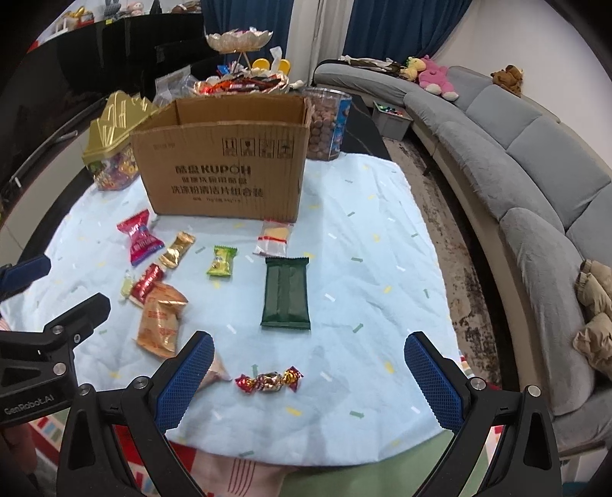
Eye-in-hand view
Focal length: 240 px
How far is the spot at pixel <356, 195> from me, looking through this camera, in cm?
39.5
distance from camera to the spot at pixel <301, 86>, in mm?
824
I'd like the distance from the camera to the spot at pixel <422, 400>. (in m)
0.209
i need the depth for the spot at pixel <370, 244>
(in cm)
33.1
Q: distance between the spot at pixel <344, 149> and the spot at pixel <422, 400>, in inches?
20.5
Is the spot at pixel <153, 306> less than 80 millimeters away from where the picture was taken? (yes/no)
no
